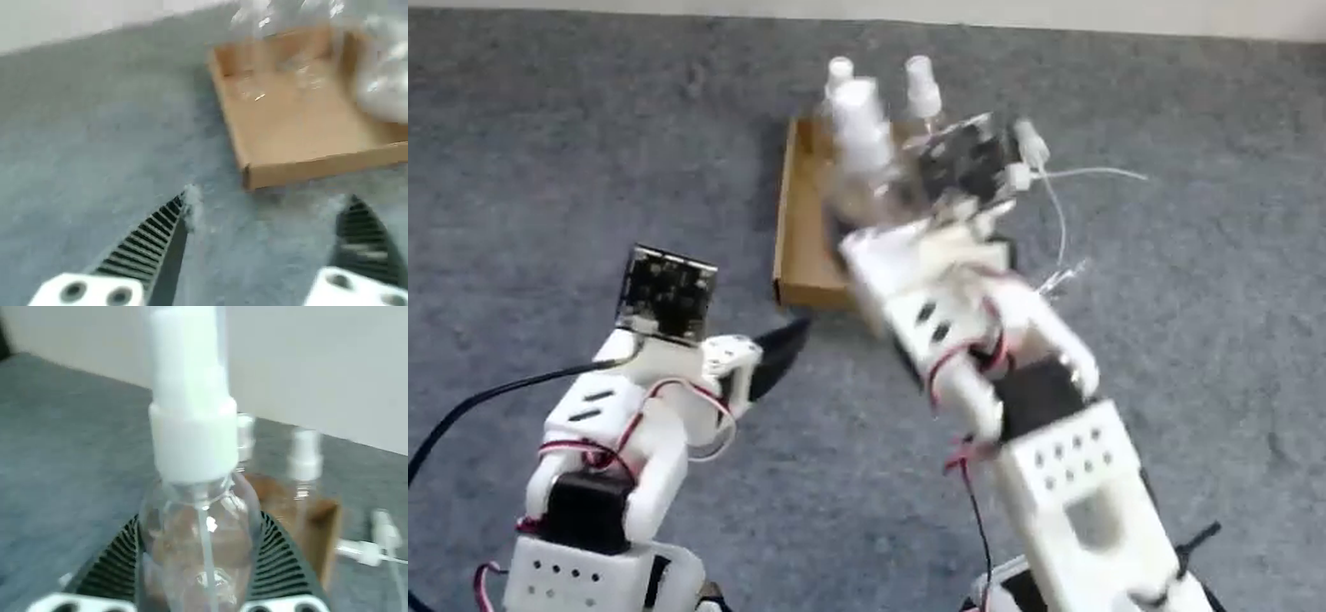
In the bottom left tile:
Of the point at x=104, y=514 and the capped bottle at x=197, y=541, the one in front from the camera's view is the capped bottle at x=197, y=541.
Taking the point at x=122, y=544 as the reference, the point at x=331, y=323 is farther away by 23.9 cm.
The Euclidean distance from the point at x=26, y=324 to the capped bottle at x=197, y=541 measures 66.7 cm.
The camera's distance to the point at x=389, y=598 comes out to 27.2 cm.
In camera coordinates, the point at x=397, y=513 has a depth of 33.5 cm.
From the viewpoint of this photo, the point at x=26, y=324 is 57.0 cm away.
Measured from the camera, the point at x=295, y=371 is 39.2 cm away.
